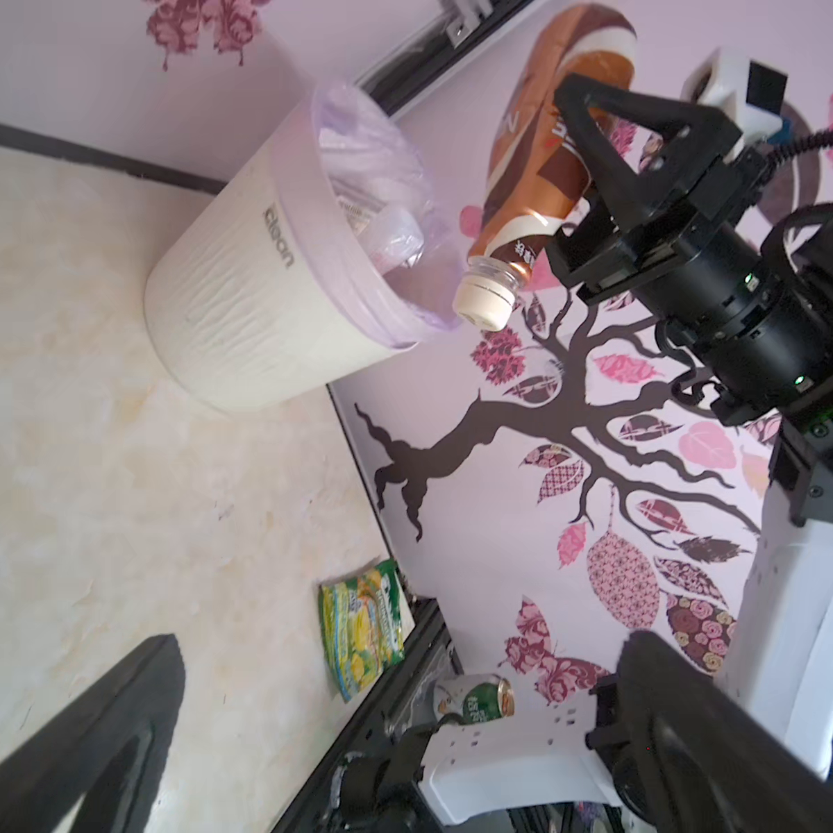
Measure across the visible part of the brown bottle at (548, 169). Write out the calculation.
Actual size ≈ 6.2 cm
Endpoints: (492, 146), (588, 186)
Size in the image = √((588 - 492)² + (186 - 146)²) = 104 px
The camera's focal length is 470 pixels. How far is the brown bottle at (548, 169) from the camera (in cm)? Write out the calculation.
Distance = focal length × actual size / size in the image = 470 × 6.2 / 104 = 28.0 cm
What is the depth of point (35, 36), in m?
0.44
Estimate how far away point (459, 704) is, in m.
0.69
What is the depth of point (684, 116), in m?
0.23
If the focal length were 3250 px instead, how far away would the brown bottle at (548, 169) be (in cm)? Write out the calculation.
Distance = focal length × actual size / size in the image = 3250 × 6.2 / 104 = 193.8 cm
